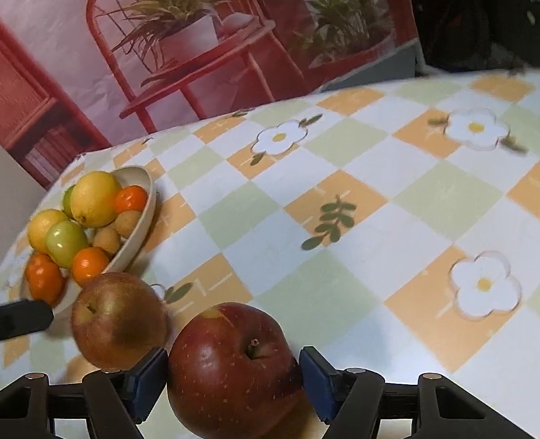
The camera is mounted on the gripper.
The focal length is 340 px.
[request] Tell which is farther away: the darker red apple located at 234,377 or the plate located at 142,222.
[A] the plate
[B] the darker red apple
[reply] [A]
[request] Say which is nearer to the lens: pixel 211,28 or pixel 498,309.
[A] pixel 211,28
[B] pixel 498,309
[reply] [B]
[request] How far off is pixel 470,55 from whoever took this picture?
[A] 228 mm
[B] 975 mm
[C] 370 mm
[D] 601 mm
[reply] [B]
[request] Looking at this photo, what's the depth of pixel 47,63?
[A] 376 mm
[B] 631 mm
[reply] [B]
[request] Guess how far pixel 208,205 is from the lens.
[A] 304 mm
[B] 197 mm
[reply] [A]
